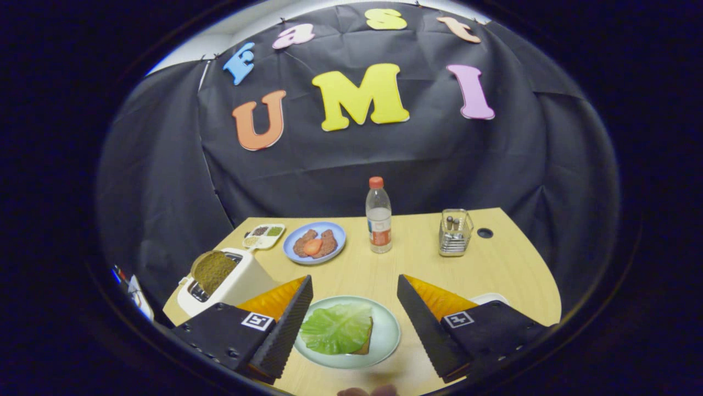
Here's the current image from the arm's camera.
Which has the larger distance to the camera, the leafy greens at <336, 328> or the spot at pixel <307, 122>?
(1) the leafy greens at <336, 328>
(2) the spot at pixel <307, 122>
2

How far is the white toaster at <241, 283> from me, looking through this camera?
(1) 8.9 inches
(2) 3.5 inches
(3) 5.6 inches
1

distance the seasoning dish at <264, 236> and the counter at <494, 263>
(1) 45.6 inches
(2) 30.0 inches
2

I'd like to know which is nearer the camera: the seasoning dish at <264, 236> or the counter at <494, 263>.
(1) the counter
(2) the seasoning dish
1

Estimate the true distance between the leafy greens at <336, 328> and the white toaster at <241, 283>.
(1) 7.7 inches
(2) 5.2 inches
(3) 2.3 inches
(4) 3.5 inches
1

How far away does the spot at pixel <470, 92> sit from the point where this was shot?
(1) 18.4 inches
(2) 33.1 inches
1

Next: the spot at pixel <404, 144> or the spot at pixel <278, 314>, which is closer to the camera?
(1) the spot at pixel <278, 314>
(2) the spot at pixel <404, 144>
1

